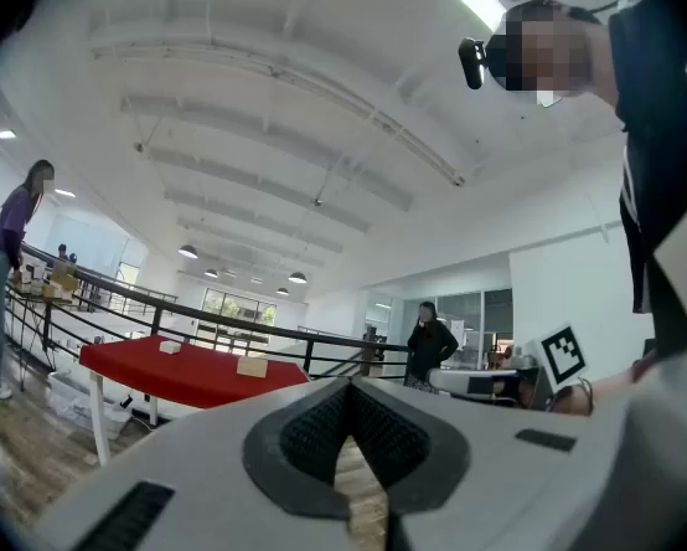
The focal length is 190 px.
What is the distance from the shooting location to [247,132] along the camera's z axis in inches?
93.73

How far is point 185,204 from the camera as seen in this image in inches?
171.87

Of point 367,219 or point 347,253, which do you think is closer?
point 367,219

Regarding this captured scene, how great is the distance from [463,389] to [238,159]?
4570 mm

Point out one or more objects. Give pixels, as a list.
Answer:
- table [159, 374]

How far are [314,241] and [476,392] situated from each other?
594.6 cm

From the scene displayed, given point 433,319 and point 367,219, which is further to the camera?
point 367,219

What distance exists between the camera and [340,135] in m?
2.461

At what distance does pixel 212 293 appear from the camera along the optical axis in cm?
622.8

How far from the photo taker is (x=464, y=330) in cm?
370.3

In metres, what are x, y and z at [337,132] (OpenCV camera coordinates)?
(-0.092, -2.134, 2.401)

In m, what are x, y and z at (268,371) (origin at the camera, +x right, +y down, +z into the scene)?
(-0.518, 0.656, 1.142)

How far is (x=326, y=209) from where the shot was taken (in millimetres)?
4416

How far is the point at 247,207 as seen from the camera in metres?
4.894

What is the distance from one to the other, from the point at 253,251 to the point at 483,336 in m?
7.691

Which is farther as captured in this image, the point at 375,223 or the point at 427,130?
the point at 375,223

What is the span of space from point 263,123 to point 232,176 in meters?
1.780

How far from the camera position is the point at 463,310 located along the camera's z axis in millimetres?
3909
